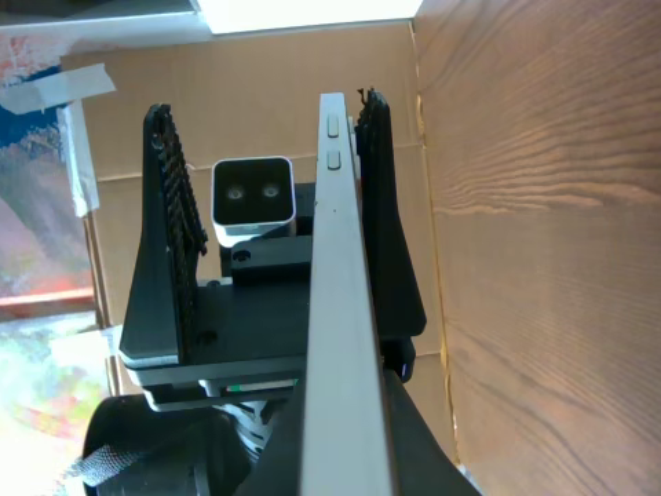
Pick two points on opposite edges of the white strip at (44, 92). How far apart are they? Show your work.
True size ≈ 18.7 cm
Opposite edges: (0, 104), (108, 76)
Apparent size = √((108 - 0)² + (104 - 76)²) = 112 px
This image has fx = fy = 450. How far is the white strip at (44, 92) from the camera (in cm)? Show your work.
Distance from the camera = focal length × true size / apparent size = 450 × 18.7 / 112 = 75.1 cm
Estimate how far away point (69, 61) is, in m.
0.744
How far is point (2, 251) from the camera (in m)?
0.759
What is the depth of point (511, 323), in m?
0.535
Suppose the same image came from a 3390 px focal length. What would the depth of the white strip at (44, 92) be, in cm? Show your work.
Distance from the camera = focal length × true size / apparent size = 3390 × 18.7 / 112 = 566.0 cm
